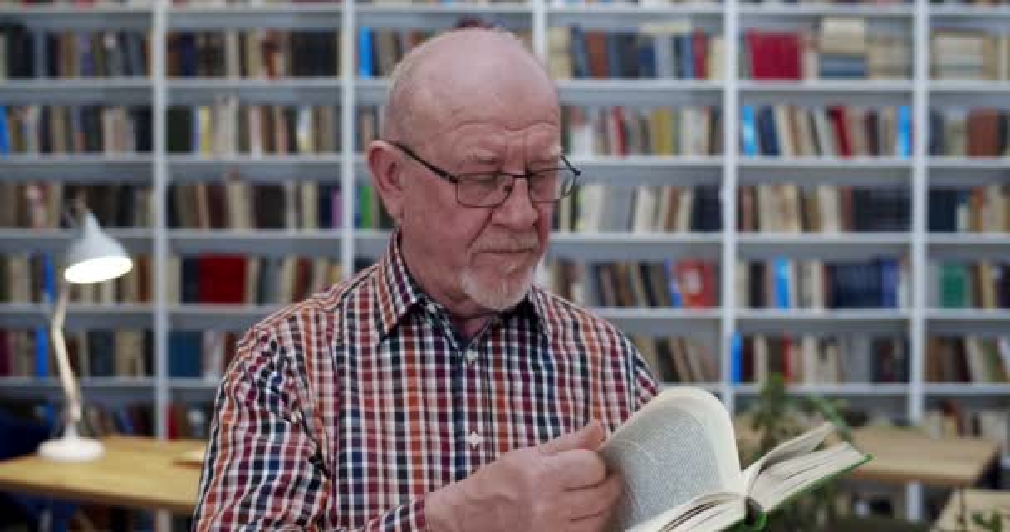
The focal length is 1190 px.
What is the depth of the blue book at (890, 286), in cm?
566.8
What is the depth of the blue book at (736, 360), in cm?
563.7
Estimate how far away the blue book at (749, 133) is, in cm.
563.7
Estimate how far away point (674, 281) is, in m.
5.699
